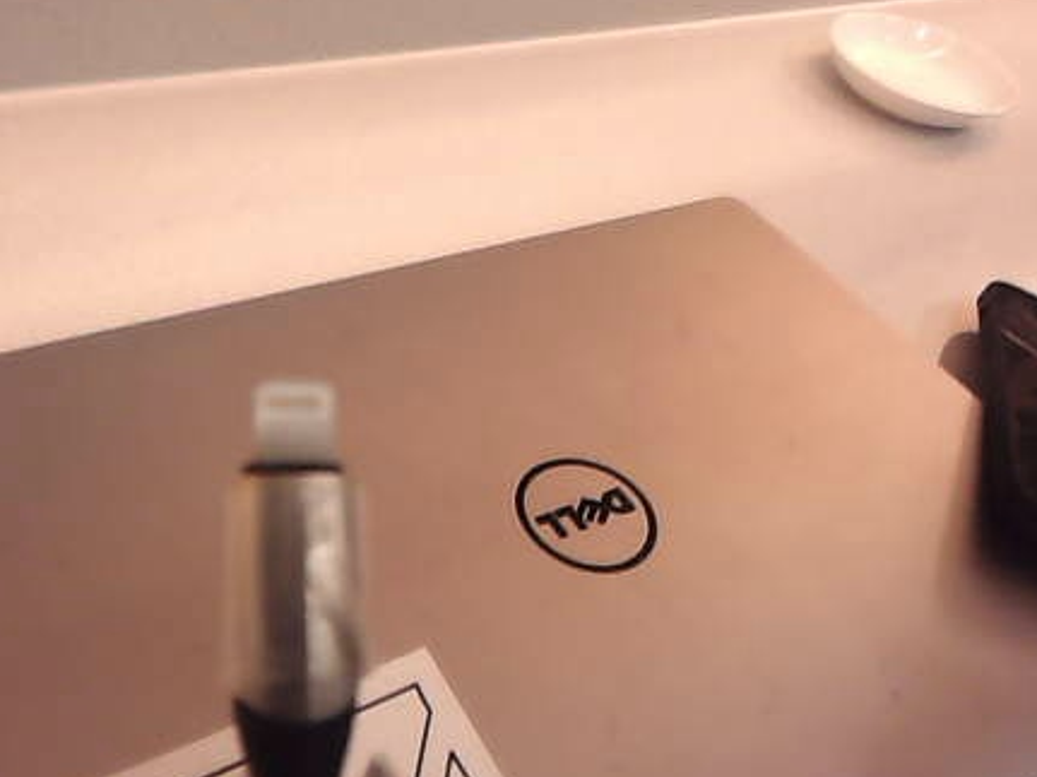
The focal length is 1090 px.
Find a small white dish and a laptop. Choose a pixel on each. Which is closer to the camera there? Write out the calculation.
Small white dish: at (925, 63), depth ≈ 60.4 cm
Laptop: at (453, 561), depth ≈ 28.2 cm
Depths: 28.2 < 60.4
Closer: laptop
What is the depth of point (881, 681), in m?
0.280
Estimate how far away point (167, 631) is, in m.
0.253
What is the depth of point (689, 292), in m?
0.388
